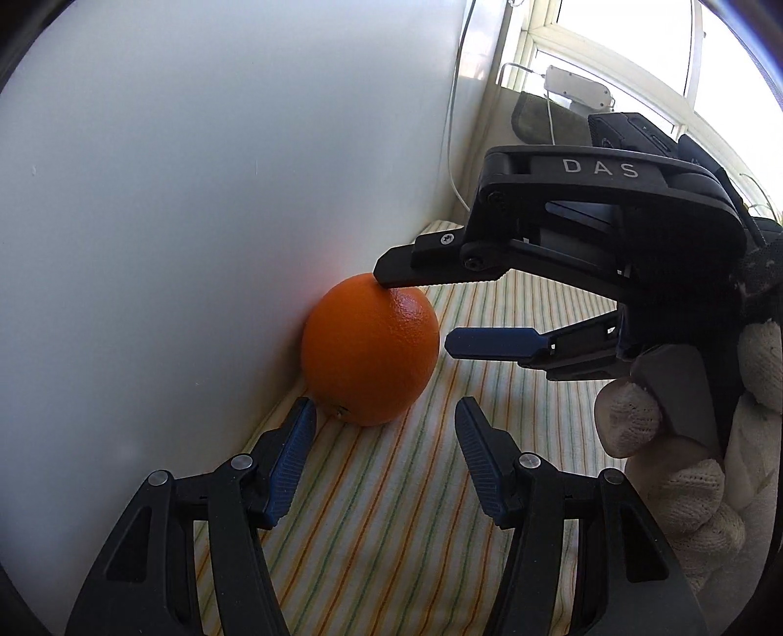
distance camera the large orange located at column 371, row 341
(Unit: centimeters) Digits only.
11.2
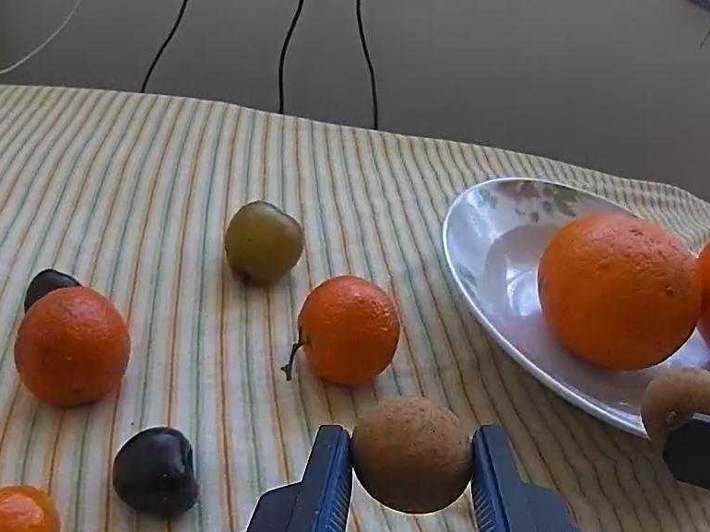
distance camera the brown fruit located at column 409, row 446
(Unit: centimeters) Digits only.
10.8
